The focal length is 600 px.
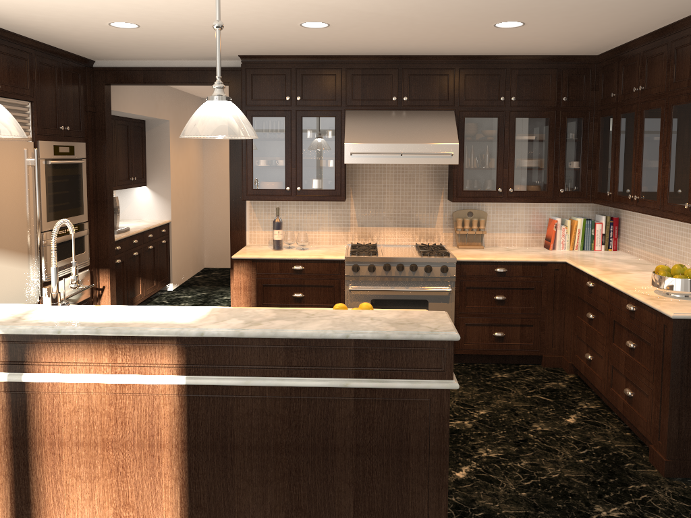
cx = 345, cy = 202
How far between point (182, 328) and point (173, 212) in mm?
5686

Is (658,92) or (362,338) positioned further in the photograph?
(658,92)

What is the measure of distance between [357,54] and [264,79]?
83 centimetres

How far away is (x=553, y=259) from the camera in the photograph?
4857 millimetres

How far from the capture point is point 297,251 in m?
5.13

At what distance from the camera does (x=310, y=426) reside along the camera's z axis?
7.40ft

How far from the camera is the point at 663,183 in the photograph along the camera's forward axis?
12.9ft

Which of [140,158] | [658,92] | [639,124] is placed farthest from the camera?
[140,158]

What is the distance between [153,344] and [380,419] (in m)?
0.90

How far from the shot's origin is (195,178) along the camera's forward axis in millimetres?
8637

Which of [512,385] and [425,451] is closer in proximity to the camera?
[425,451]

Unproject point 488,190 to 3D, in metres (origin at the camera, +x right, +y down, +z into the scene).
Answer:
(1.23, -0.11, 5.15)

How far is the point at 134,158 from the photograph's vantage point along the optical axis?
7163mm

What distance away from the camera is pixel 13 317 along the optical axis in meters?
2.36

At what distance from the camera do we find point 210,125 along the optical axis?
2311mm

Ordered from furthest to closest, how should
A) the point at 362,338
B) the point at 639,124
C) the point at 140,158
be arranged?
the point at 140,158, the point at 639,124, the point at 362,338

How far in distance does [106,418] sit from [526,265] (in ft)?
11.7

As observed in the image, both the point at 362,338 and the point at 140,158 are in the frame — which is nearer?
the point at 362,338

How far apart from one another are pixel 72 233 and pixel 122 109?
349cm

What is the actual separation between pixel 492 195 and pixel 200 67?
2856 millimetres

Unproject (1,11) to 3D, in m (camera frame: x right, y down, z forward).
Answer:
(-2.06, -1.15, 3.57)

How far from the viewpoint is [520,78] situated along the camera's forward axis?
5072 mm

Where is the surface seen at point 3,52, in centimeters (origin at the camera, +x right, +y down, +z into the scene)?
(-236, -103, 411)
